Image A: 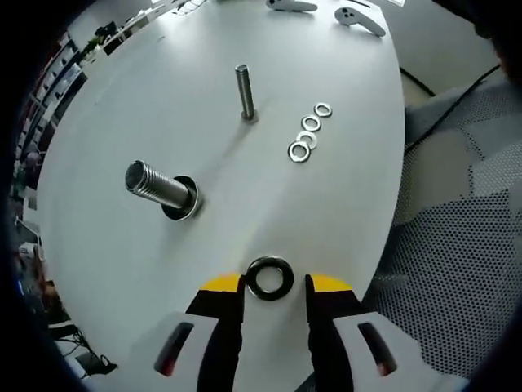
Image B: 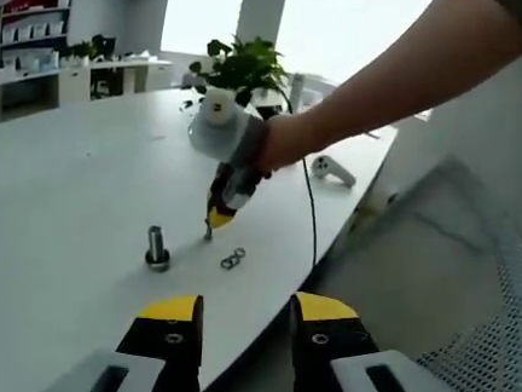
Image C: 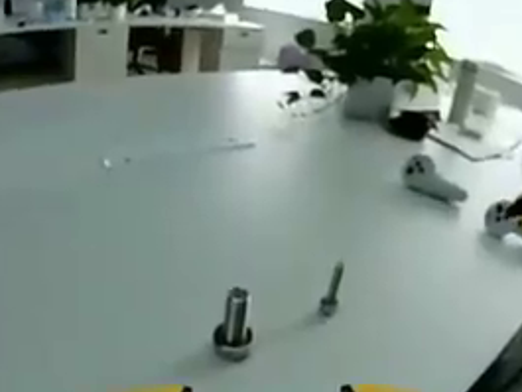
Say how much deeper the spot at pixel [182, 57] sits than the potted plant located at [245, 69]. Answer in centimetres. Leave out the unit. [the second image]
251.4

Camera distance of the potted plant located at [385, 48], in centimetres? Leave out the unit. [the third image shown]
100.6

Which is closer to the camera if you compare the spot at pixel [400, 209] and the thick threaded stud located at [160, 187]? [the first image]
thick threaded stud located at [160, 187]

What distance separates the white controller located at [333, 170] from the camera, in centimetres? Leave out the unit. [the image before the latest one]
68.5

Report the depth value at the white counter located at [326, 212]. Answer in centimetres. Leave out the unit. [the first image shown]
13.5

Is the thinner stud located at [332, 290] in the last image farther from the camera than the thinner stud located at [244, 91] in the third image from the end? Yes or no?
yes

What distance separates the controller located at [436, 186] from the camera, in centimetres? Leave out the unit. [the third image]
72.2

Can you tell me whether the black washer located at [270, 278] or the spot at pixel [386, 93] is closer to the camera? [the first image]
black washer located at [270, 278]

